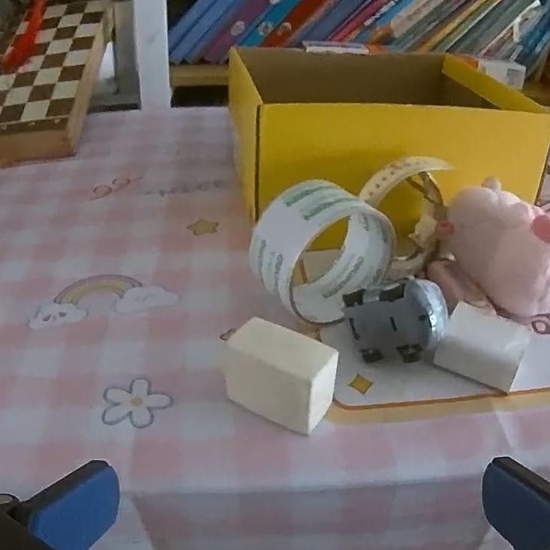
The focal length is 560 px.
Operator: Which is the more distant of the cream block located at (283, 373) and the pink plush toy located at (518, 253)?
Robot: pink plush toy
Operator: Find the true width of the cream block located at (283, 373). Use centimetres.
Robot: 6
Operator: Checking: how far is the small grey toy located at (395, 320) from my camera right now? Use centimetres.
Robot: 31
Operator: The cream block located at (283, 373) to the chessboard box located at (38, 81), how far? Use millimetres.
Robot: 529
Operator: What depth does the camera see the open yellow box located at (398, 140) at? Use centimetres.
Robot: 38
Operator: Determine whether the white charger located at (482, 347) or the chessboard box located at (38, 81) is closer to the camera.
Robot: white charger
